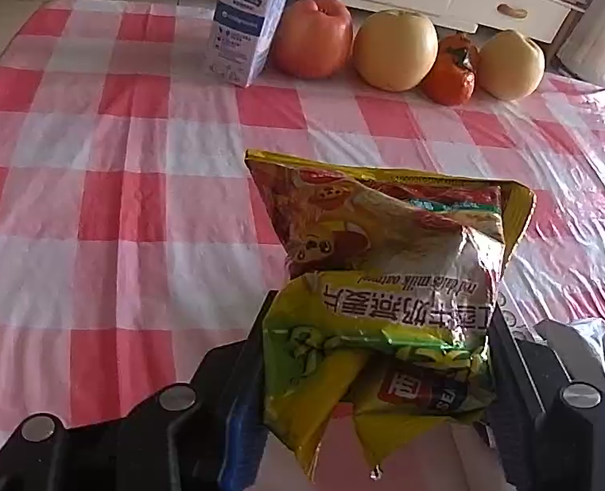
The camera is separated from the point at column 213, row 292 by 10.5 inches.
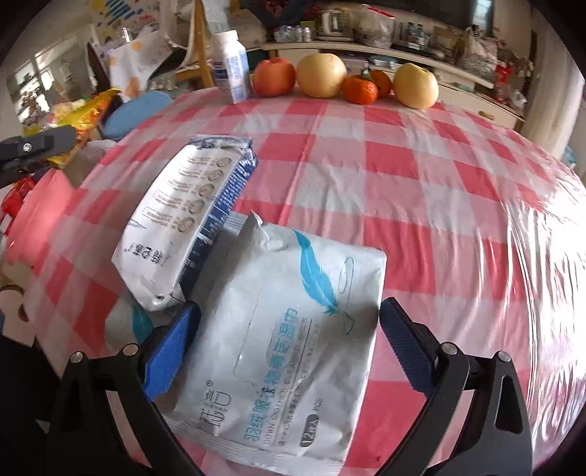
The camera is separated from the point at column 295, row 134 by 9.3 inches.
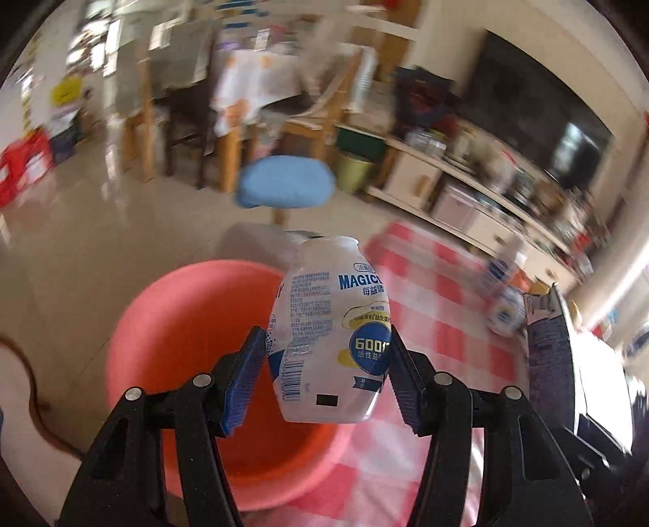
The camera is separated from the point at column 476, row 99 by 41.6 inches.
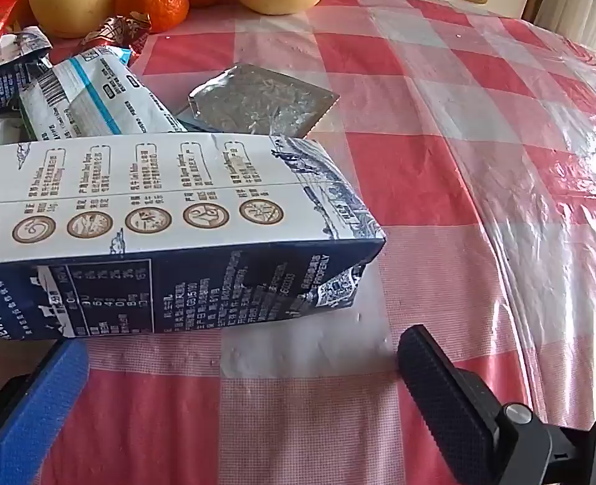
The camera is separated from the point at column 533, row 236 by 6.1 inches.
